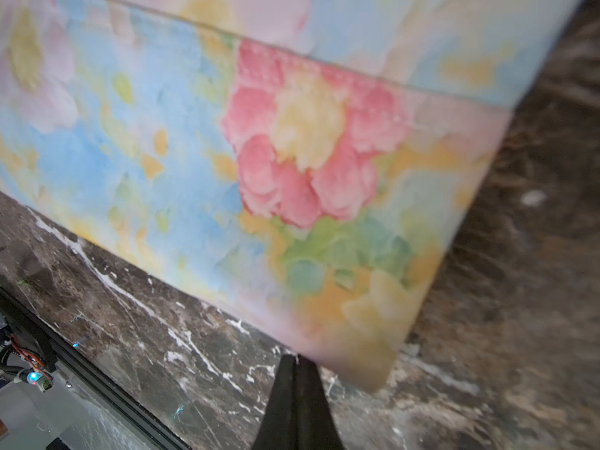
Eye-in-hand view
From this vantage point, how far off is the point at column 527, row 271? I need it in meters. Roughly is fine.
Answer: 0.07 m
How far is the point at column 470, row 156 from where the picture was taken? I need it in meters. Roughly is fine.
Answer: 0.06 m
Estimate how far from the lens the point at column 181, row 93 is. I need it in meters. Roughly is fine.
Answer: 0.07 m
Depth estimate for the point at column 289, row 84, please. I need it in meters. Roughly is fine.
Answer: 0.06 m
